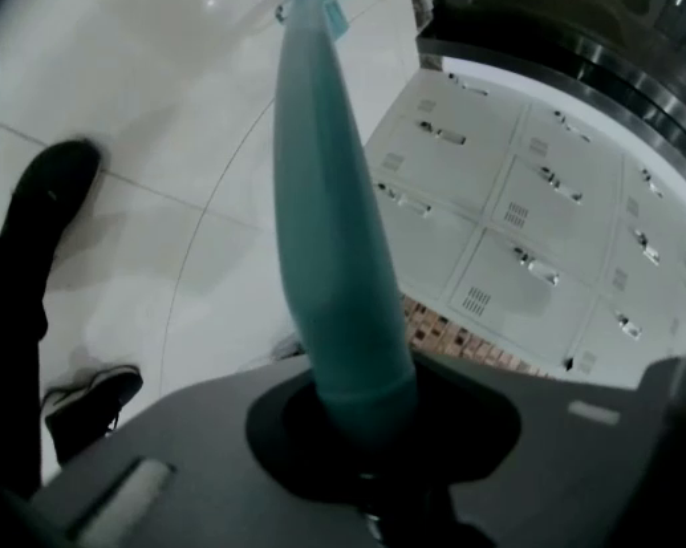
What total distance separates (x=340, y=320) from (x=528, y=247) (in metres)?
0.595

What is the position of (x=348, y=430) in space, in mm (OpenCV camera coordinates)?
(0, 77, 86)

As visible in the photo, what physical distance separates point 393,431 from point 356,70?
70.7cm

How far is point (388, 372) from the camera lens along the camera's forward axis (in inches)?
3.05

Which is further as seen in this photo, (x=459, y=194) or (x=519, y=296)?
(x=459, y=194)

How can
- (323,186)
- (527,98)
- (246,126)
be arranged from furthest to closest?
(527,98) > (246,126) > (323,186)

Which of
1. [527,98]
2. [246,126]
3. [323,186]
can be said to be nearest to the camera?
[323,186]

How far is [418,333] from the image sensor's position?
876 mm

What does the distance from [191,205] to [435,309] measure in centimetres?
60.4

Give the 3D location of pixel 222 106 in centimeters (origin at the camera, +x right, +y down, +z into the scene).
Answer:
(-22.9, -28.9, 26.8)

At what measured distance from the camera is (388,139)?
0.576 m

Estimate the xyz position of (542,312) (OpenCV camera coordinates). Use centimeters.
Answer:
(51.2, 11.6, 37.1)

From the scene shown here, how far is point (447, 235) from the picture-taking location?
0.491 m

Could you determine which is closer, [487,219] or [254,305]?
[487,219]

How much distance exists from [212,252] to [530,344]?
0.812 metres

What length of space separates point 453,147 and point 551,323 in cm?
59.1

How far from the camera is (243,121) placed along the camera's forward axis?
0.314m

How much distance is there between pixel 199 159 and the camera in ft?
0.979

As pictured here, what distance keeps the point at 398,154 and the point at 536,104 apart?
572mm

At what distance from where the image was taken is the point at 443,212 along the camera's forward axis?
49.7cm

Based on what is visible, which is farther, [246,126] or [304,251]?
[246,126]

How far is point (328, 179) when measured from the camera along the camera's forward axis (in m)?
0.068

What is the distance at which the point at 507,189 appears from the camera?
0.420 m
